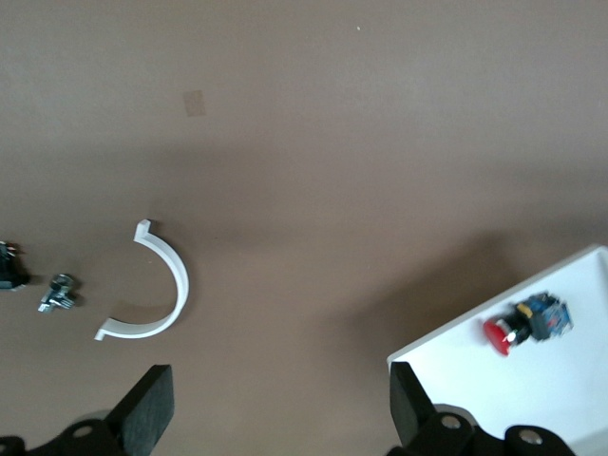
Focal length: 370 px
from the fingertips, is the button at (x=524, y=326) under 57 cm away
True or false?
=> True.
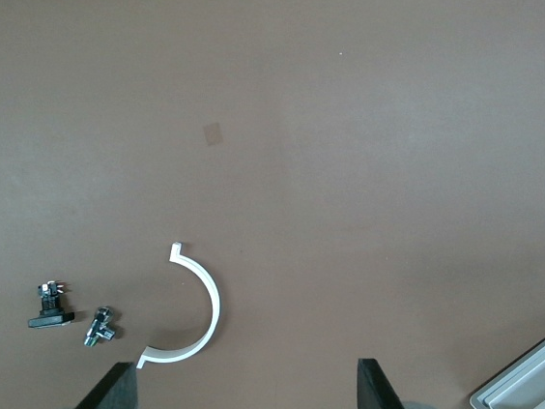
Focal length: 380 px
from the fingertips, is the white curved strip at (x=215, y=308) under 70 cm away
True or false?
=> True.
